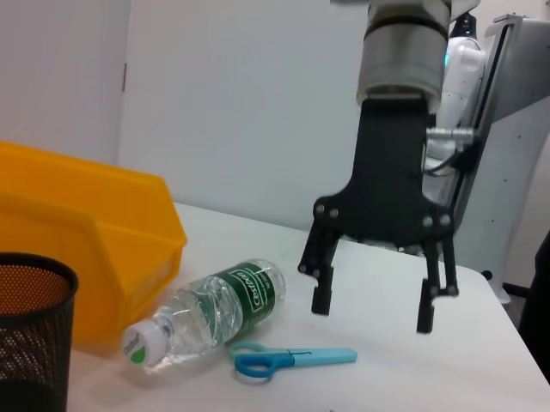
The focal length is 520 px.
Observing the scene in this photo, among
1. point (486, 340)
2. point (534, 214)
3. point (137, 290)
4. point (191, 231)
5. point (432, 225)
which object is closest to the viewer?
point (432, 225)

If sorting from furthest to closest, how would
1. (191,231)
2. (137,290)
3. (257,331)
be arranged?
1. (191,231)
2. (257,331)
3. (137,290)

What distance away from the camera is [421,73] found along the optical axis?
350 mm

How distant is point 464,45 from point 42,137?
5.188 feet

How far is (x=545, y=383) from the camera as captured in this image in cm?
51.2

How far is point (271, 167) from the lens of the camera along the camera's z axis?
2.714 feet

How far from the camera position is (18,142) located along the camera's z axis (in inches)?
23.50

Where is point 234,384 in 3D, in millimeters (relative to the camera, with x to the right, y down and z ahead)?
(-28, 142, 422)

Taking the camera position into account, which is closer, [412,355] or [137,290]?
[137,290]

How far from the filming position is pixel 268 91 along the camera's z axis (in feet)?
2.618

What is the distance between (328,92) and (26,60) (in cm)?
41.1

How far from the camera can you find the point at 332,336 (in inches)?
20.64

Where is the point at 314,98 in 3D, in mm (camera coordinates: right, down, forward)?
(68, -166, 790)

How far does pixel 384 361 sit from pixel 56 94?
1.620 feet

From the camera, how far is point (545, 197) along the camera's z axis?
2224mm

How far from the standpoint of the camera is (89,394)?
0.383m

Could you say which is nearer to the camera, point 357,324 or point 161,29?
point 357,324

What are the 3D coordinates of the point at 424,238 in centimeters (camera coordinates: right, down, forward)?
(10.0, 2.0, 33.8)

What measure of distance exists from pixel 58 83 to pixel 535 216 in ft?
6.992

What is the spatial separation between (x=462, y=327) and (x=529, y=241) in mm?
1905

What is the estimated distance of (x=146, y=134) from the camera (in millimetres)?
853

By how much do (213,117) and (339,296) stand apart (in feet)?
1.199

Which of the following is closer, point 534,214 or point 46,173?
point 46,173
